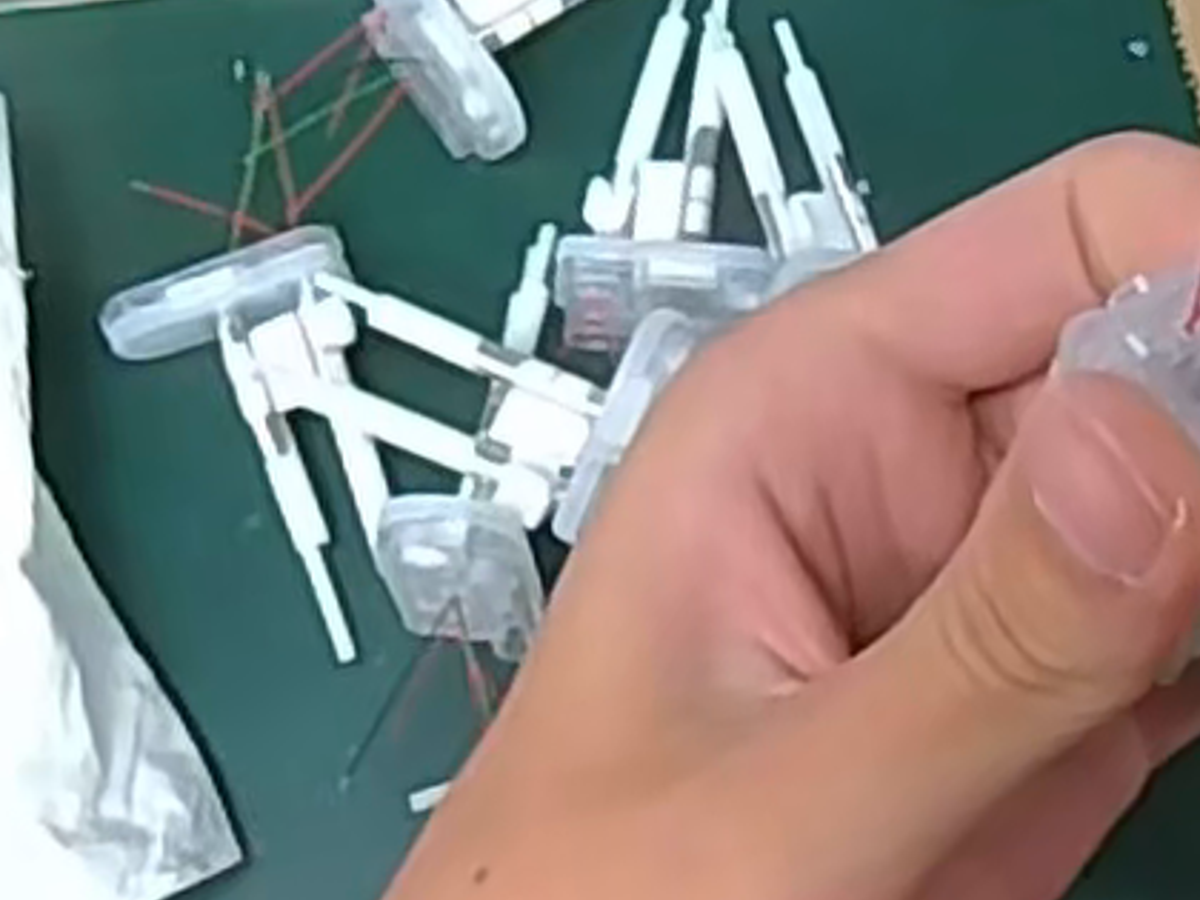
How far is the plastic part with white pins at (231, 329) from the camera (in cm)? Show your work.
Edges: (208, 259), (354, 661)
Physical size: about 6.6 cm
Size in pixels = sqrt((354 - 208)^2 + (661 - 259)^2) = 428 px
Focal length: about 1920 px
Depth = focal length * physical size / size in pixels = 1920 * 6.6 / 428 = 29.6 cm
